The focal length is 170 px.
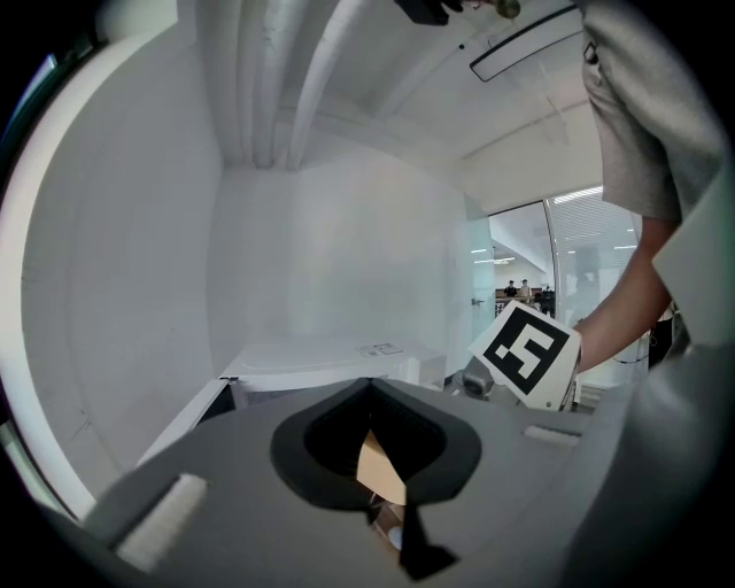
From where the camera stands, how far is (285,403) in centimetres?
6.7

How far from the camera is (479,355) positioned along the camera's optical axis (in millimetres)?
132

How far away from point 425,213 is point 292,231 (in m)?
1.229

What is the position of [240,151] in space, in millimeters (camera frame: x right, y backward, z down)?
(-815, -771, -905)

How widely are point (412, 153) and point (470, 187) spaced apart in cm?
113.7

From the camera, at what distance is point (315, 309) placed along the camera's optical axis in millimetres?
1111

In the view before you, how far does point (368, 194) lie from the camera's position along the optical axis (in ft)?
4.236

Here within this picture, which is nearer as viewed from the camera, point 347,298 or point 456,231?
point 347,298

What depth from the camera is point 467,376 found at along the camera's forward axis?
12.9 cm

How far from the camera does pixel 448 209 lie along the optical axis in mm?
1716

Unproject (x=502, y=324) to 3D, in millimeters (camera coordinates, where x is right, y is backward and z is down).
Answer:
(115, -125, 28)

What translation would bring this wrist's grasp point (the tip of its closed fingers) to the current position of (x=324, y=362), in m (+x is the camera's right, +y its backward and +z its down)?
(-0.090, -0.197, 0.079)

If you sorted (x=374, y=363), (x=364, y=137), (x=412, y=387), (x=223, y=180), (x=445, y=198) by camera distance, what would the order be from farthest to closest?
(x=445, y=198), (x=364, y=137), (x=223, y=180), (x=374, y=363), (x=412, y=387)

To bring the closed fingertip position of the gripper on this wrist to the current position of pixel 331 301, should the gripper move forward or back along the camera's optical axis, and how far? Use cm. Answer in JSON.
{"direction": "forward", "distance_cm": 104.8}

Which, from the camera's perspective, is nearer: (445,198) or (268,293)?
(268,293)

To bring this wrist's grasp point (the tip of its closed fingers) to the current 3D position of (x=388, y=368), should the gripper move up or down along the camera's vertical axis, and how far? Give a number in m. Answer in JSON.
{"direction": "down", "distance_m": 0.094}

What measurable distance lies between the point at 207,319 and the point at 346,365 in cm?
107.3

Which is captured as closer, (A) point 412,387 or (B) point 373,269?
(A) point 412,387

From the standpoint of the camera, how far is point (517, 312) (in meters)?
0.117

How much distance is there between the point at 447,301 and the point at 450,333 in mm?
347

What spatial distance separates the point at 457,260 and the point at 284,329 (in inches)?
69.98

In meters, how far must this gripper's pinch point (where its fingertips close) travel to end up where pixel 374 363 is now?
0.215

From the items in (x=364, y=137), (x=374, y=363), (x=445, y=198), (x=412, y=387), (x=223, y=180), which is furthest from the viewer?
(x=445, y=198)

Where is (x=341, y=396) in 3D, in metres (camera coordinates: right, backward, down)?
(-0.013, -0.079, 0.053)

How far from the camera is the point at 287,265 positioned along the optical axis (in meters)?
1.040

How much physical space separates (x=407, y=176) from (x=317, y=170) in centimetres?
87.1

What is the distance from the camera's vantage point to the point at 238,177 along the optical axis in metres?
0.880
